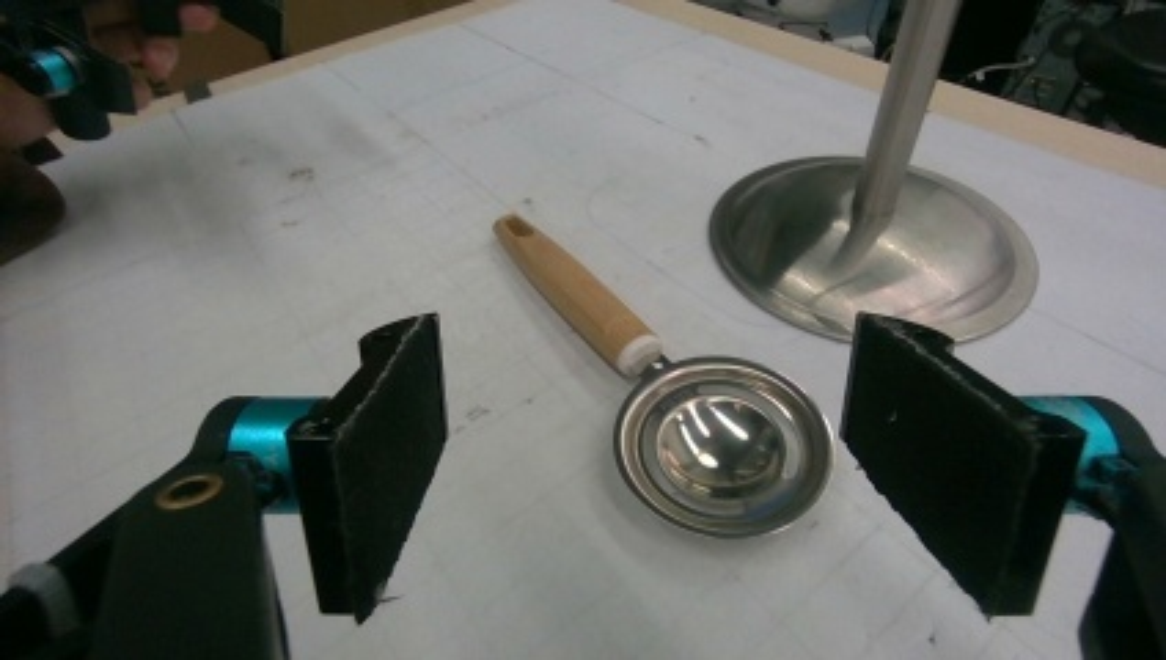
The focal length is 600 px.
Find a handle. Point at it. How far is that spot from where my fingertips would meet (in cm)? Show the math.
Where the fingertips would meet: pixel (629, 364), depth ≈ 11.2 cm
Handle: pixel (625, 342), depth ≈ 22.9 cm
Ahead = object depth − fingertip depth = 22.9 − 11.2 = 11.7 cm
Right of the fingertips ≈ 0.8 cm
Down from the fingertips ≈ -0.2 cm
Total distance = √(ahead² + right² + down²) = √(11.7² + 0.8² + (-0.2)²) = 11.7 cm
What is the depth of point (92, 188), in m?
0.390
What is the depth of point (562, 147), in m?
0.378
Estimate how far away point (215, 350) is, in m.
0.272
